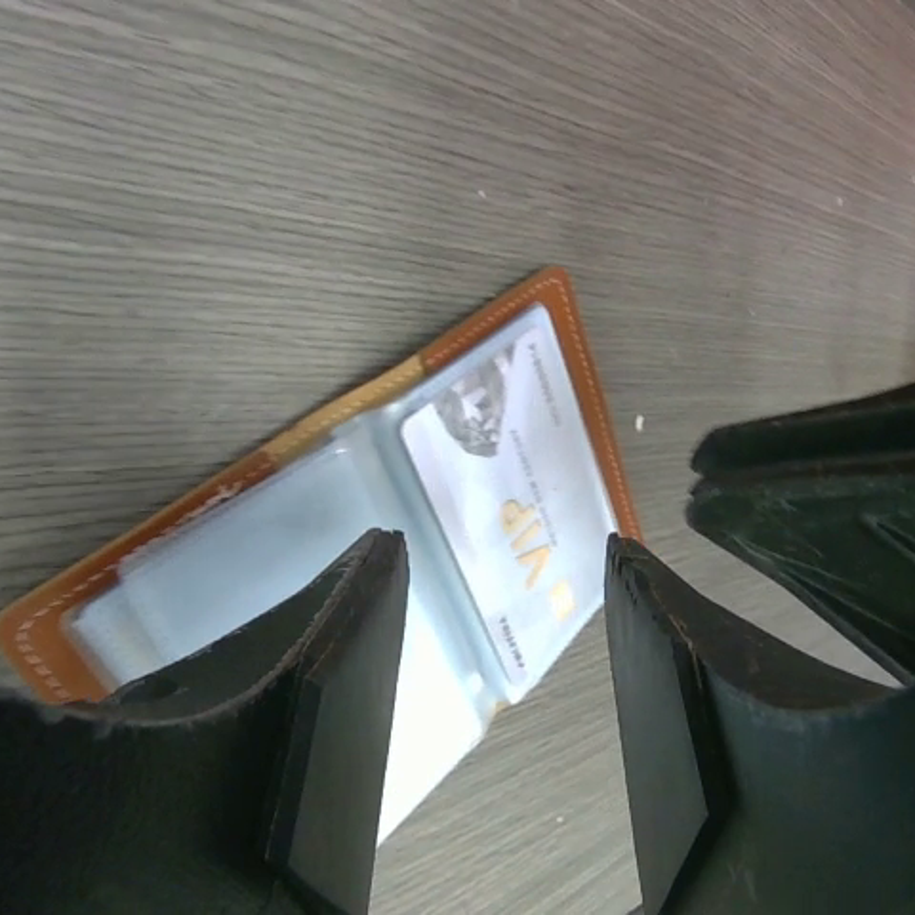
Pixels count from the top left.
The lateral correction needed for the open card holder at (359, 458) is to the left.
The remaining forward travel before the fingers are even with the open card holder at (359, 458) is 0.026 m.
